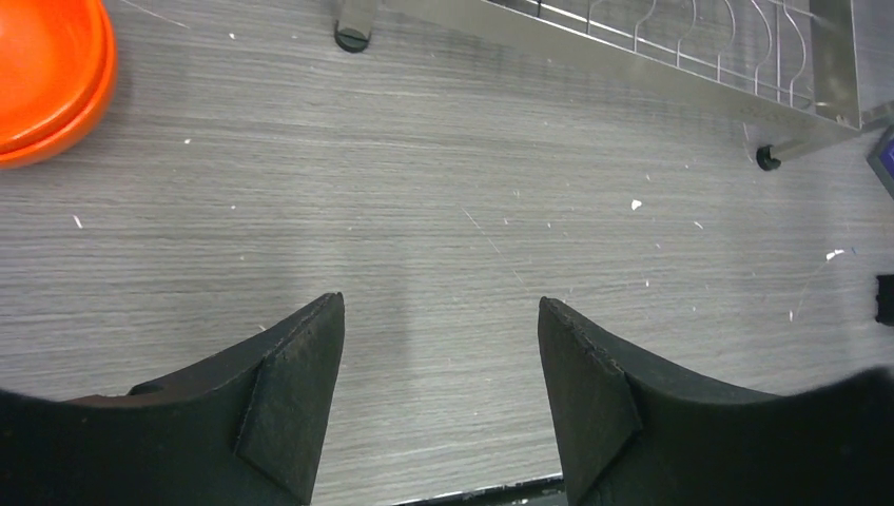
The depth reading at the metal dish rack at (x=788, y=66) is 44.4 centimeters.
